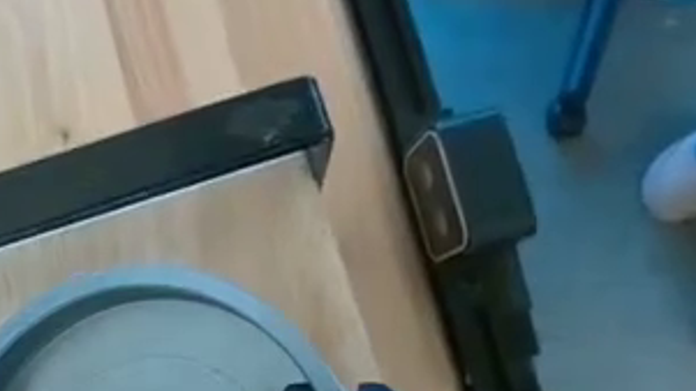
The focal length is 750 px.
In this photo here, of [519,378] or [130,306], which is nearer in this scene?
[130,306]

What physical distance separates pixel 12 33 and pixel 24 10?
0.01m

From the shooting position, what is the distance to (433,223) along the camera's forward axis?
0.28 meters

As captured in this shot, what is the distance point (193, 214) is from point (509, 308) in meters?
0.15

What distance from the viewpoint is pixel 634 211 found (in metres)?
1.15

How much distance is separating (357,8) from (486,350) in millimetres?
153

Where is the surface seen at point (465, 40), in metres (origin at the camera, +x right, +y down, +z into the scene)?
(0.172, -0.229, 1.192)

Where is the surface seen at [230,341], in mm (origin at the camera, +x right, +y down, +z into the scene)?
(-18, 23, 113)

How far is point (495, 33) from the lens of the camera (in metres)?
1.20

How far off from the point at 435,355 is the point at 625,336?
88.8 cm

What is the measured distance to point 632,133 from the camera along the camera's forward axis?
1.19 meters

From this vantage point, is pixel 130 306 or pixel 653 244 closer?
pixel 130 306

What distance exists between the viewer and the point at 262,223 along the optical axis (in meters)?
0.16

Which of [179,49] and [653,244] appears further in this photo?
[653,244]

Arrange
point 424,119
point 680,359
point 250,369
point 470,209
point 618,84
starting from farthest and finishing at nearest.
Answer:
point 618,84 → point 680,359 → point 424,119 → point 470,209 → point 250,369

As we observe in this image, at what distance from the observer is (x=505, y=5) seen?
1213mm

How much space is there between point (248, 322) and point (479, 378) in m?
0.20

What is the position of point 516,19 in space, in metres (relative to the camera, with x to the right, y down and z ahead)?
(0.250, -0.261, 1.210)

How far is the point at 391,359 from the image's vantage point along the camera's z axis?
29.8 cm

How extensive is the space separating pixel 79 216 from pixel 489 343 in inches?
7.82

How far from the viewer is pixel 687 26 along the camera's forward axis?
1.24 metres

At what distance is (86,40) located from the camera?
1.048ft

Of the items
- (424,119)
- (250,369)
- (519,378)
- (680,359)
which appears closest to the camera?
(250,369)
